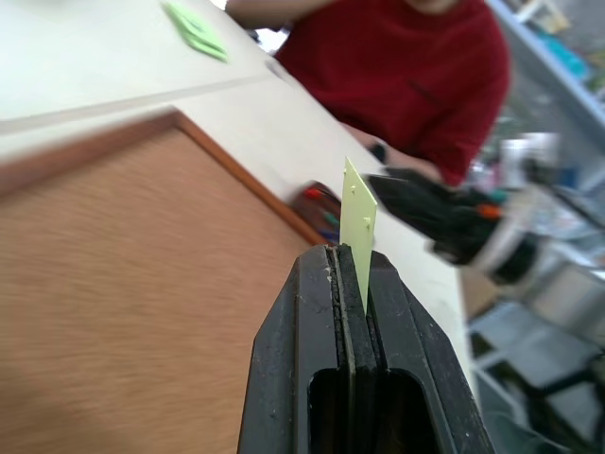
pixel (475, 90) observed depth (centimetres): 73.5
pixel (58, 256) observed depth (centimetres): 16.2
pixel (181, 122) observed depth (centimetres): 29.6
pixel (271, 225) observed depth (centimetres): 28.8
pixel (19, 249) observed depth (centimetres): 15.3
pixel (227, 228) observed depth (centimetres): 25.0
